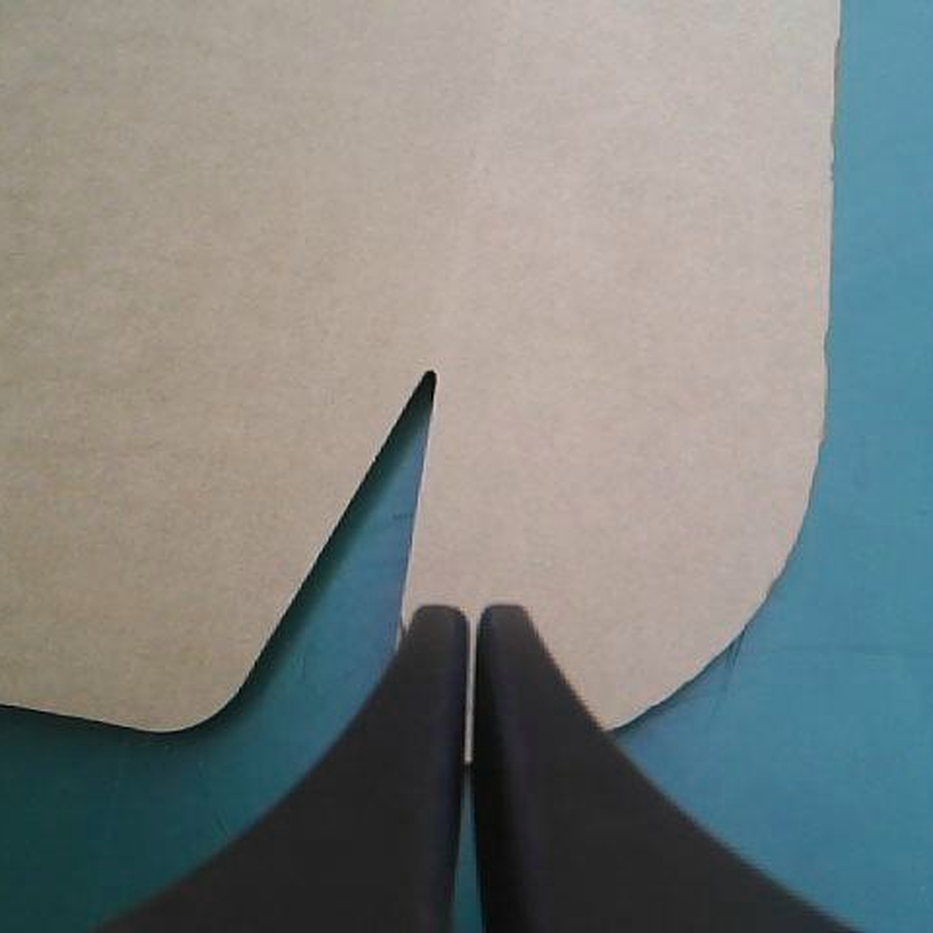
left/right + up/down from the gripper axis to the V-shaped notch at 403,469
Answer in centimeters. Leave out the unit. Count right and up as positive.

[-1.6, -2.3]

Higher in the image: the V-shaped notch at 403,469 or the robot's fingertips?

the V-shaped notch at 403,469

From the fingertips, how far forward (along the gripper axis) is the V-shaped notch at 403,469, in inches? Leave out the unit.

4.6

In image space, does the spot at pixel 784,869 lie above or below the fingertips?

below

